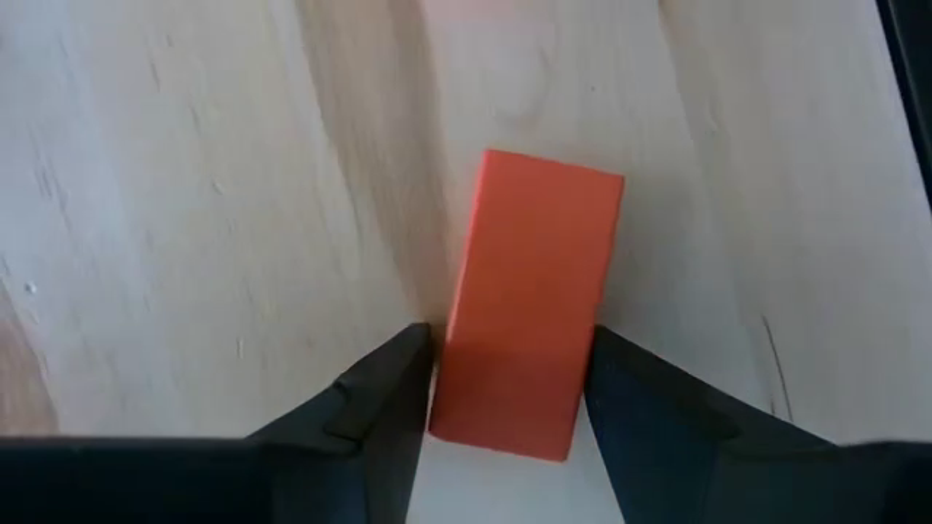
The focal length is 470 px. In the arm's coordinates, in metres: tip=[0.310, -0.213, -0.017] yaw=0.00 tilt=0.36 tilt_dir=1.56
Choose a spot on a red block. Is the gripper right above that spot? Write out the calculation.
Red block: at (533, 293)
Where the gripper would land: (513, 348)
Offset right in the image ~ 0.002 m
Offset up in the image ~ 0.014 m
Image right, in the arm's axes = (cos(yaw), sin(yaw)) = (cos(0.00), sin(0.00)) = (1.000, 0.000)
Image up, in the arm's axes = (-sin(yaw), cos(yaw)) = (0.000, 1.000)
Move = offset right * image right + offset up * image up = 0.002 * (1.000, 0.000) + 0.014 * (0.000, 1.000) = (0.002, 0.014) m
New position = tip + move = (0.310, -0.213) + (0.002, 0.014) = (0.312, -0.199) m
Distance to move = sqrt(0.002**2 + 0.014**2) = 0.014 m
Lined up (within 0.02 m)? 0.014 < 0.02, so yes
